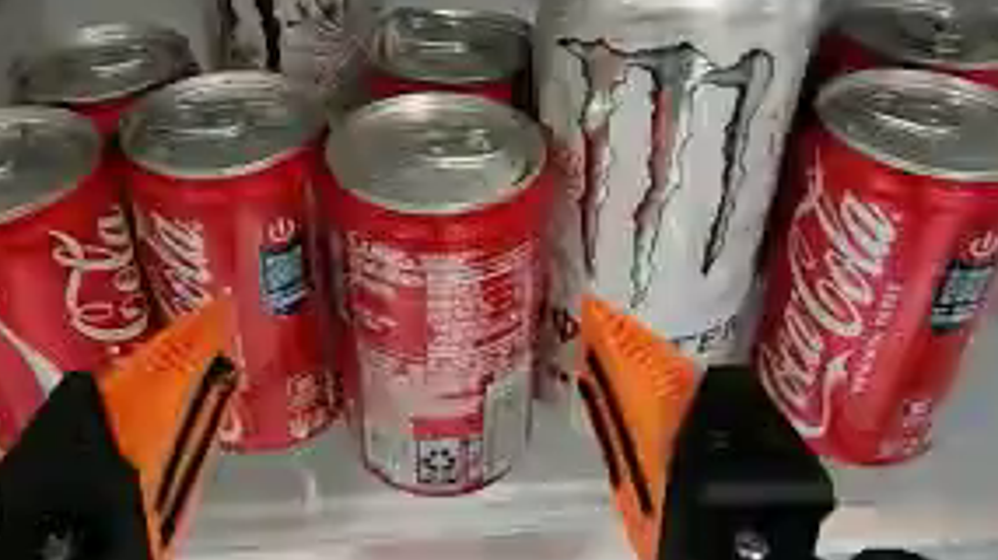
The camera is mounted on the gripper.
The distance separating the tall white can at (677, 117) and the red can at (439, 299) is roughly 7 centimetres.
The real-world width of the red can at (439, 299) is close to 5 centimetres.
Measured end to end, the red can at (439, 299) is approximately 10 centimetres.
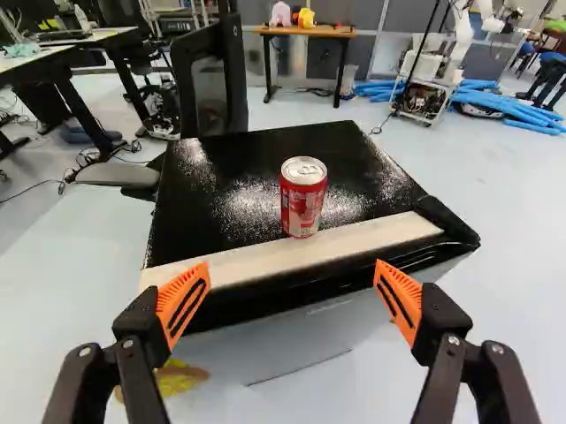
The distance separating the boxy fridge at (239, 168) and the red drink can at (302, 208) is roughly 22 centimetres.
The real-world width of the red drink can at (302, 208) is close to 5 centimetres.
Measured end to end, the red drink can at (302, 208) is approximately 11 centimetres.
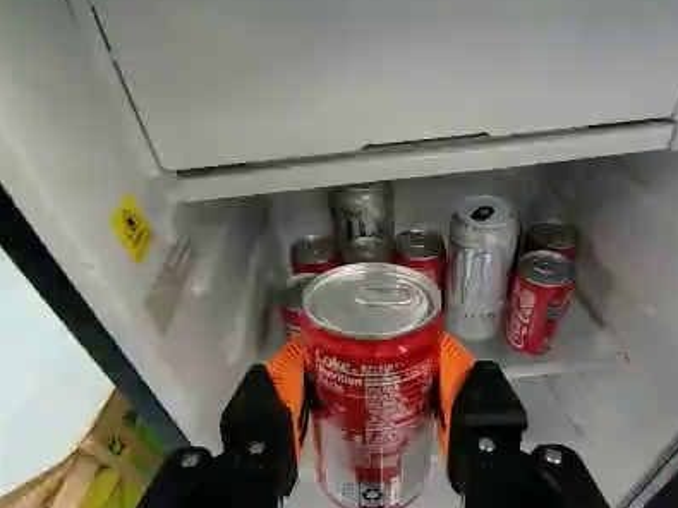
The distance separating the open fridge at (426, 40) and the tall silver can at (481, 268) is roughly 23 centimetres.
The real-world width of the tall silver can at (481, 268) is close to 6 centimetres.
Measured end to end, the tall silver can at (481, 268) is approximately 16 centimetres.
